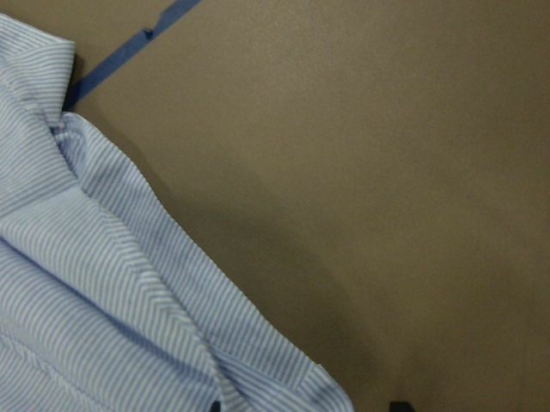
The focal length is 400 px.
Along the viewing direction, how far away is point <504, 281>? Give it in millimetres. Leave out the unit. 149
Along the viewing direction, how far away is point <321, 71>? Give it in millimetres. Leave out the unit. 180
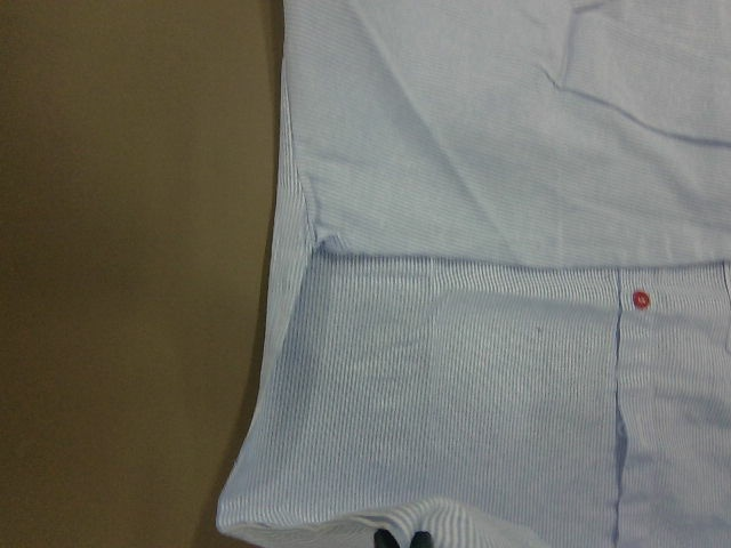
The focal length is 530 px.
Along the viewing direction, how far away is point <331, 445>? Give it in millimetres. Leave out the unit. 315
Along the viewing direction, how far away is point <567, 485>? Give it in millimetres. Leave out the unit. 346
